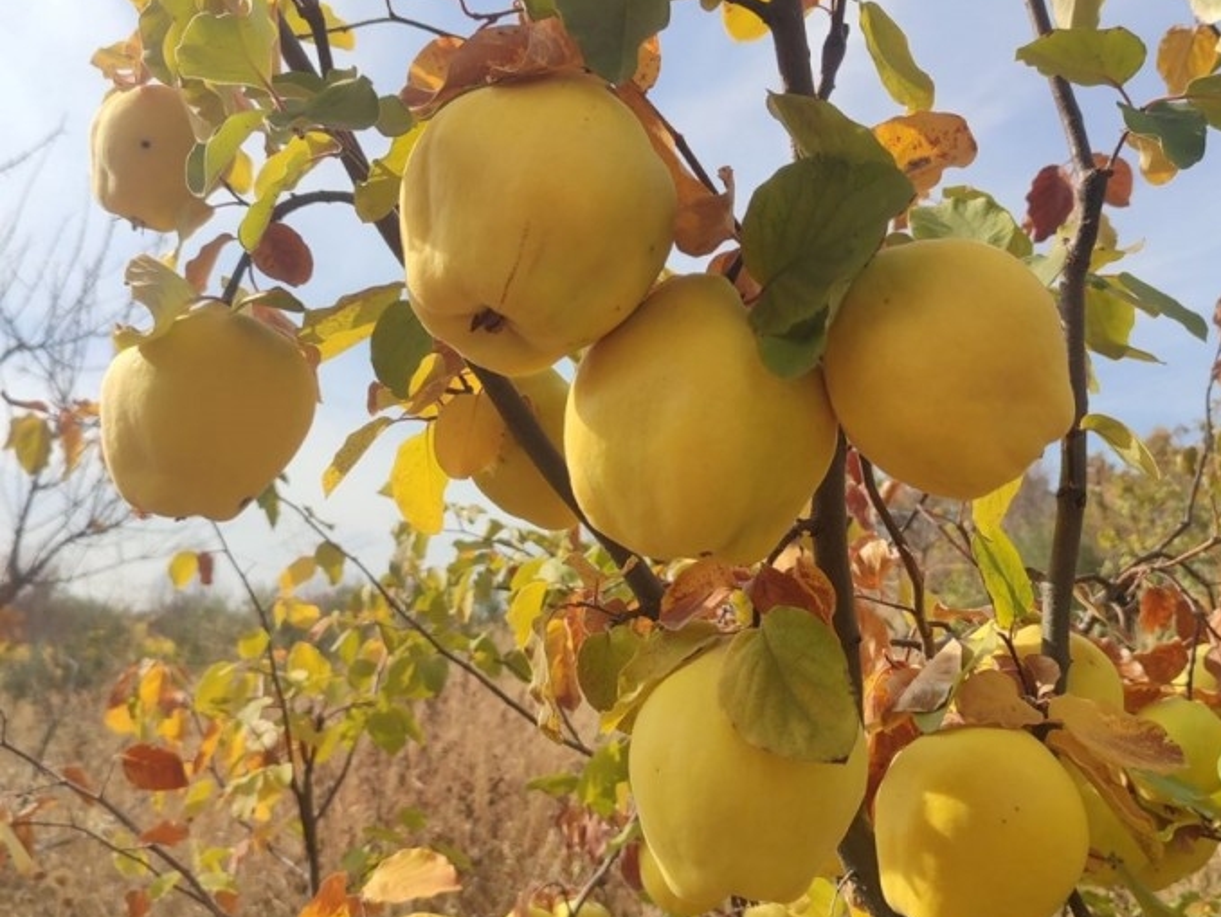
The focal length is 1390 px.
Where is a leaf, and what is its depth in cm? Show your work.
Pixel: (814, 233)
Edges: (751, 323), (888, 159)
Size in pixels = sqrt((888 - 751)^2 + (323 - 159)^2) = 214 px
Actual size: about 6.2 cm
Depth = focal length * actual size / size in pixels = 1390 * 6.2 / 214 = 40.3 cm
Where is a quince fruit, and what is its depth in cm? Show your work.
Pixel: (533, 220)
Edges: (472, 361), (595, 76)
Size in pixels = sqrt((595 - 472)^2 + (361 - 76)^2) = 310 px
Actual size: about 9.1 cm
Depth = focal length * actual size / size in pixels = 1390 * 9.1 / 310 = 40.8 cm
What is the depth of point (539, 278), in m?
0.405
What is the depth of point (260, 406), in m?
0.588
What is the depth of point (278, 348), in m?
0.596
